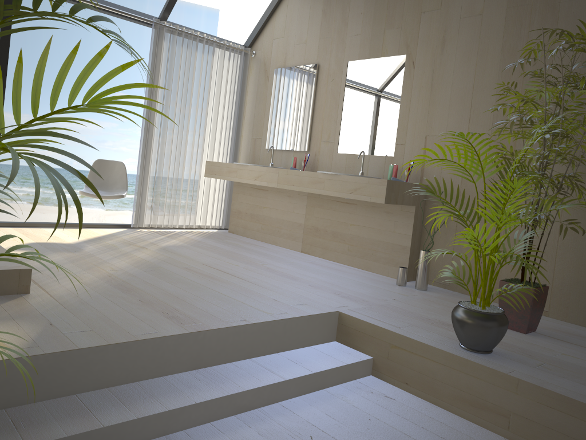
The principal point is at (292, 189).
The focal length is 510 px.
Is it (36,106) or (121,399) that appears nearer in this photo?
(36,106)

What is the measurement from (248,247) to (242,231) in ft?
2.48

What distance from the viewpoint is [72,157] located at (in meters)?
0.92

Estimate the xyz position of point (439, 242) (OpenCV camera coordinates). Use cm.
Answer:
(113, 41, 393)

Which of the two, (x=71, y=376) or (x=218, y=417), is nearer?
(x=71, y=376)

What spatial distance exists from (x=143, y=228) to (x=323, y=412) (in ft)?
11.6

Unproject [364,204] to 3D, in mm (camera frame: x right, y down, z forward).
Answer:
(608, 125, 4323)

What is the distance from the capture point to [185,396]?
1972 mm

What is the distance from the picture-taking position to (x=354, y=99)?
4.66 meters

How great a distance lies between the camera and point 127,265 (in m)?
3.40

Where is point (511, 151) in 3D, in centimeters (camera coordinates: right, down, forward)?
(126, -22, 291)

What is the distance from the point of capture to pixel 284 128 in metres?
5.31

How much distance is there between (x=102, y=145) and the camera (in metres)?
14.6

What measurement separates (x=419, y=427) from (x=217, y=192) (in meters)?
3.92

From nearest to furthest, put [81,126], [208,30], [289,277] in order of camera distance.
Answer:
1. [289,277]
2. [81,126]
3. [208,30]

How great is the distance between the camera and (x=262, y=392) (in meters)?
2.15

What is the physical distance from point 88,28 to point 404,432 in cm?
1462

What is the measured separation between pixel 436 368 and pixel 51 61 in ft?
46.4

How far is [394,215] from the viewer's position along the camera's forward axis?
4.09 metres

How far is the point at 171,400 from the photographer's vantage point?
193 cm

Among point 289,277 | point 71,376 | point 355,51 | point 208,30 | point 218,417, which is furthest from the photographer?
point 208,30

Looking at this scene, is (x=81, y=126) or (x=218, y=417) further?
(x=81, y=126)

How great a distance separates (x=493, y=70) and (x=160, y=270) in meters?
2.75
